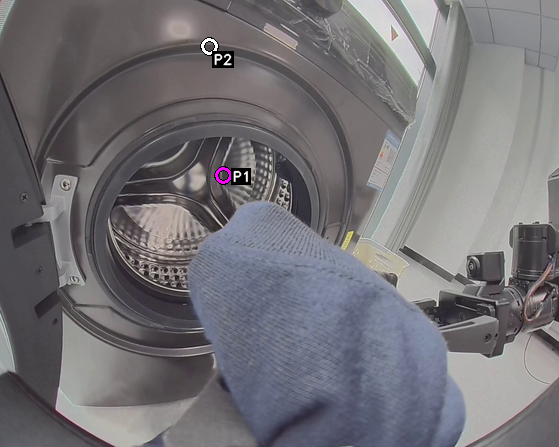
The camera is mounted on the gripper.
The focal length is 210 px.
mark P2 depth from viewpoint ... 14.7 cm.
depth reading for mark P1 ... 51.3 cm.
